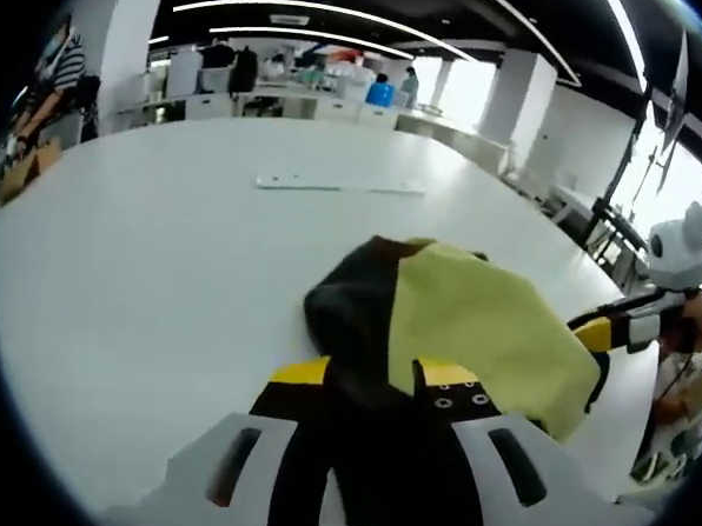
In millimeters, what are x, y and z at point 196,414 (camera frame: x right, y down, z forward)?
(-101, 97, 115)

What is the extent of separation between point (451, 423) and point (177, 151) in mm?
615

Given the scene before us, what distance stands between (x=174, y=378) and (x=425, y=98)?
635.7 centimetres

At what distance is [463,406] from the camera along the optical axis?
0.224 ft

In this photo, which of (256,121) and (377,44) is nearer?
(256,121)

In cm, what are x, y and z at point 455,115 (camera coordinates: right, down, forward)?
(219.4, -318.6, 437.2)

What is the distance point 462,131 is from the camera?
94.91 inches

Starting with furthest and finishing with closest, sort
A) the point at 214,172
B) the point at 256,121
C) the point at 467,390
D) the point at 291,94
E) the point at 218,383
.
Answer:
1. the point at 291,94
2. the point at 256,121
3. the point at 214,172
4. the point at 218,383
5. the point at 467,390

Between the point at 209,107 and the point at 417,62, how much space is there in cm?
562.9

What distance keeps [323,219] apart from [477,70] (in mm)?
5769

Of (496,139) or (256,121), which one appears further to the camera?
(496,139)

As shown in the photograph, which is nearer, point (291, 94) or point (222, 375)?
point (222, 375)

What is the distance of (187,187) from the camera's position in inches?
11.94

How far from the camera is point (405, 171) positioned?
1.656 ft

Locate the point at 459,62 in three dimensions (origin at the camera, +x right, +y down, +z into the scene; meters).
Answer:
(2.353, -4.539, 3.882)

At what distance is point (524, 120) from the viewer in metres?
2.677

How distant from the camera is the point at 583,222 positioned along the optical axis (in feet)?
4.393

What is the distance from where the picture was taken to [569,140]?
250.4 centimetres

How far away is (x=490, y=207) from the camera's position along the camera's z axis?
0.463m

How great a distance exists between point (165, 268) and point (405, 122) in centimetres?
273.0

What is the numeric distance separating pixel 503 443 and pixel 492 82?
18.135ft

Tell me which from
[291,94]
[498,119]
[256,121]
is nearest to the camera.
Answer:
[256,121]

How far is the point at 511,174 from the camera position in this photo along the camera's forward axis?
106.56 inches
